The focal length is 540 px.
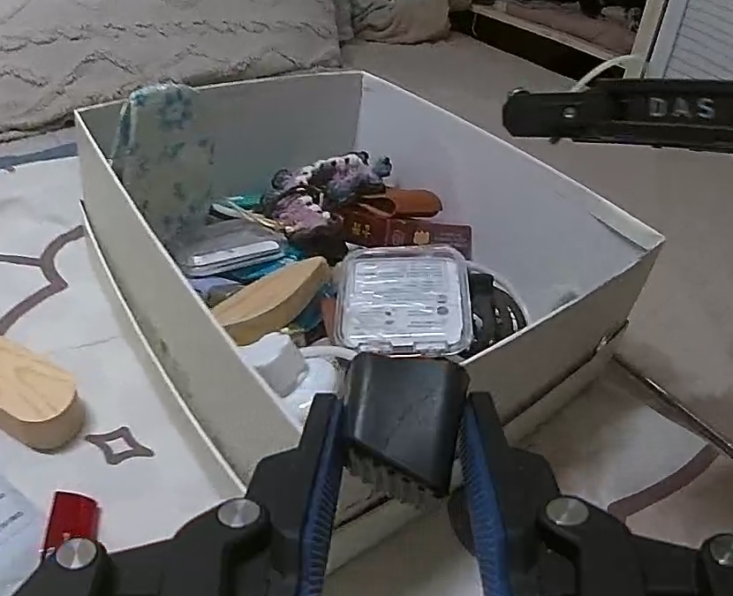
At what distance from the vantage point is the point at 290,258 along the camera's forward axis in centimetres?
35.6

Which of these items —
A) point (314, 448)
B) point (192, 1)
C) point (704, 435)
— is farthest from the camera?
point (192, 1)

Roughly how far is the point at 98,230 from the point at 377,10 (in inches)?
37.91

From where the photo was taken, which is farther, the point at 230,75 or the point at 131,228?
the point at 230,75

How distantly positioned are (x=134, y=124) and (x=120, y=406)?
163 mm

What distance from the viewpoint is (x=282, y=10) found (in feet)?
2.565

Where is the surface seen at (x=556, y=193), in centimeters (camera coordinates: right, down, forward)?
(13.0, -7.1, 35.2)

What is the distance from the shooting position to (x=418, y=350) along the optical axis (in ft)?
0.922

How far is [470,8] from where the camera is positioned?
1.270 metres

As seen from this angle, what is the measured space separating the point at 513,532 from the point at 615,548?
16 millimetres

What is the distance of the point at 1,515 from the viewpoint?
20.1 centimetres

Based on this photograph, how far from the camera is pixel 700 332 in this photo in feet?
1.404

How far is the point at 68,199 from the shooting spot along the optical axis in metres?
0.415

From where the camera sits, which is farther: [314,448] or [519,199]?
[519,199]

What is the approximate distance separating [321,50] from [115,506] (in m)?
0.799

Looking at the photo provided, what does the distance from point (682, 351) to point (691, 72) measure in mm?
838

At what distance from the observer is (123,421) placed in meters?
0.279

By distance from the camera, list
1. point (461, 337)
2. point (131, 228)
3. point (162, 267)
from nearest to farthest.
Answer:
point (162, 267) → point (131, 228) → point (461, 337)

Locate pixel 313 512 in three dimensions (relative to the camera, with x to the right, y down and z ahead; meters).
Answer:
(-0.009, 0.035, 0.085)

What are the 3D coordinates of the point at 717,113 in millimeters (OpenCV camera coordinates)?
(105, -55, 132)

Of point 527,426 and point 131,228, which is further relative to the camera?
point 527,426

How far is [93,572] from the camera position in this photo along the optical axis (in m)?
0.066

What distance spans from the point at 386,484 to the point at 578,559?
1.99 inches
